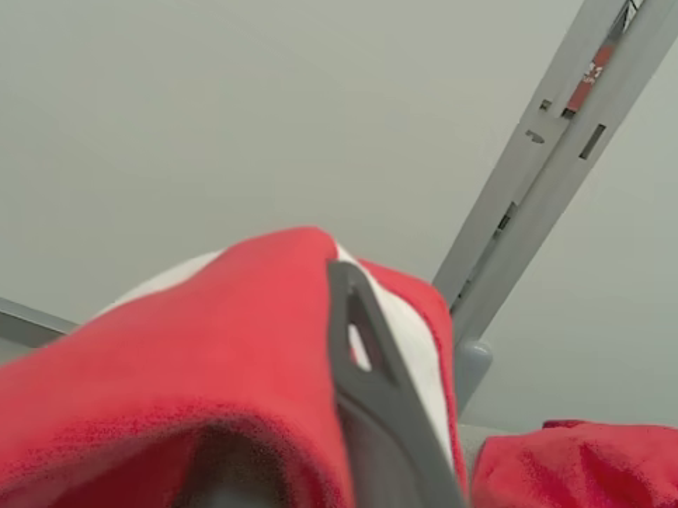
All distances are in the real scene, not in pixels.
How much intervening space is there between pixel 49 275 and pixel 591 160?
0.566 meters

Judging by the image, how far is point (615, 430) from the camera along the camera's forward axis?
1.219 ft

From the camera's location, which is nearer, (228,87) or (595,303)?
(228,87)

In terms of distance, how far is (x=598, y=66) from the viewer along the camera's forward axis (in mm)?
608

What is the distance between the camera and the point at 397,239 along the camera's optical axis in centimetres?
69.3

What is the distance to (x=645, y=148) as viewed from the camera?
0.632 meters

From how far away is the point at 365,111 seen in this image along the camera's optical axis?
62.8 cm

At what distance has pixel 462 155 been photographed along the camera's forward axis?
2.120 feet

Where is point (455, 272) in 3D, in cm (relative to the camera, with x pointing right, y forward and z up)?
(11.8, 71.2, -1.9)

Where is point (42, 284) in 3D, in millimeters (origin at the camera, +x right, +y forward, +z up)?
(-328, 746, -34)

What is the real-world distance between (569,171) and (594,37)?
0.407 feet

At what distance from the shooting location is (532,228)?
2.241ft

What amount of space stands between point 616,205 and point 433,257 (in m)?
0.178

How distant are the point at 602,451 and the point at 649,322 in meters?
0.417

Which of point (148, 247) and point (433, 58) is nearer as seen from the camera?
point (433, 58)

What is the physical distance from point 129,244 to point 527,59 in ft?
1.407

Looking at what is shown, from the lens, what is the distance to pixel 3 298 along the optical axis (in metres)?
0.760

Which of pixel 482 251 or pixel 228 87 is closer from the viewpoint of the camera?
pixel 228 87

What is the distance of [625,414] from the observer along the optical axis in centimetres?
79.0

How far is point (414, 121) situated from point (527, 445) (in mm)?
331

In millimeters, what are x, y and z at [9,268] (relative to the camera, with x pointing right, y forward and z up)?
(-363, 738, -17)
